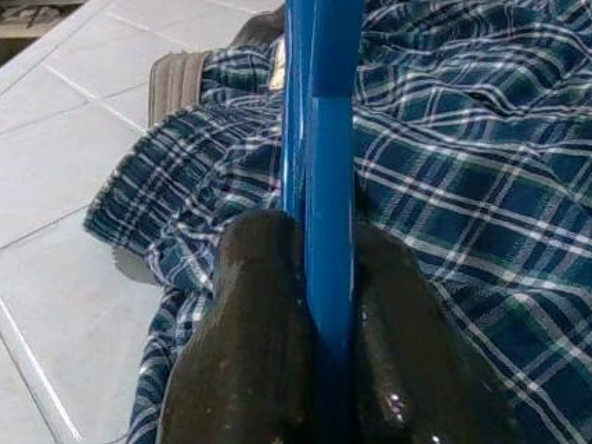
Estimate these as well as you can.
- What's the distance from my viewpoint to the spot at 101,67, in centimetres?
- About 43.3 centimeters.
- What distance is the spot at 64,217 from the camera at, in centimetres?
- Roughly 26.2 centimeters.
- Give the depth of the spot at 350,242 relative to the camera. In centimetres, please.
- Estimated at 7.3 centimeters.
- Camera distance of the spot at 85,248, in centimetres?
- Depth: 24.3 centimeters.
- Find the distance between the spot at 454,246 and the camera. In centimetres, please.
- Looks like 14.4 centimeters.
